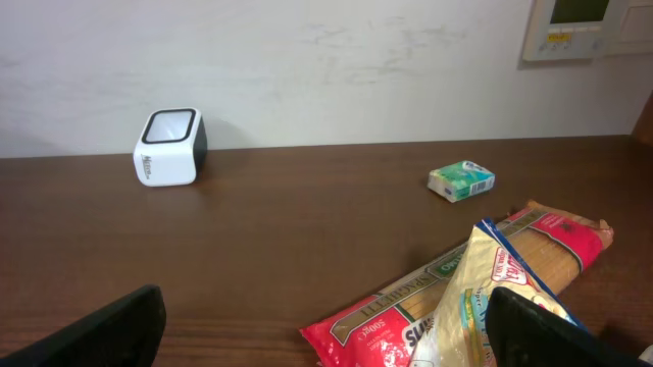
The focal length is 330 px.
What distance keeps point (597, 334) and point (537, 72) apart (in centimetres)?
45.5

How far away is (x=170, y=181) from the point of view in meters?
0.51

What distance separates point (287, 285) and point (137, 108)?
47.1 centimetres

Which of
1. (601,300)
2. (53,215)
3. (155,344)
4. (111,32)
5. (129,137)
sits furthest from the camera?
(129,137)

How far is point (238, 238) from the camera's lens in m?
0.40

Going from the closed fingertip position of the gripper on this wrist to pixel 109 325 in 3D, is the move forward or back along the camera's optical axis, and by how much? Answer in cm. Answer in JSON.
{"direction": "back", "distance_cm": 2.3}

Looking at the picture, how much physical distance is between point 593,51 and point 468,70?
0.661 feet

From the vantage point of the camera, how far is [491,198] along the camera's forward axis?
45.3 centimetres

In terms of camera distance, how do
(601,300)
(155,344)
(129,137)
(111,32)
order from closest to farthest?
(155,344), (601,300), (111,32), (129,137)

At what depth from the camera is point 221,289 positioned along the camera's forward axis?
0.33 m

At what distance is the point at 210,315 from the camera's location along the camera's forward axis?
0.985 ft

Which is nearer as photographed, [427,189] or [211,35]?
[427,189]

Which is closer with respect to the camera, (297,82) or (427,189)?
(427,189)

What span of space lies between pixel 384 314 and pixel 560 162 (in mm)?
466

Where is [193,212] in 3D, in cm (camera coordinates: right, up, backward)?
(-17.8, -4.2, -45.2)

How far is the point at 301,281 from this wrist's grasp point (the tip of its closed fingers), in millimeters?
247

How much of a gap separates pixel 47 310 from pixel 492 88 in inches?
26.94

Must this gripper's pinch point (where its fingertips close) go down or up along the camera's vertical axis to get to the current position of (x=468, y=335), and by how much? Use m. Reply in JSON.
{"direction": "down", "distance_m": 0.061}

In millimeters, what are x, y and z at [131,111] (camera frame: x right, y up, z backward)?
(-352, 129, -602)

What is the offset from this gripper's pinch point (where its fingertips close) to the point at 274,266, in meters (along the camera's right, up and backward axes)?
(-0.052, -0.055, -0.258)

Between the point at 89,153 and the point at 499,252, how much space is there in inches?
28.39

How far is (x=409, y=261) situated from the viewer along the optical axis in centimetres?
35.1

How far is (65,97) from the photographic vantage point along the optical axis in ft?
1.93

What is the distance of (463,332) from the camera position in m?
0.21

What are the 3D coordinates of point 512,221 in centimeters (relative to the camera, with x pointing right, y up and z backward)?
(20.6, -4.3, -35.8)

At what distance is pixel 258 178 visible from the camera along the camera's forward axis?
0.53 m
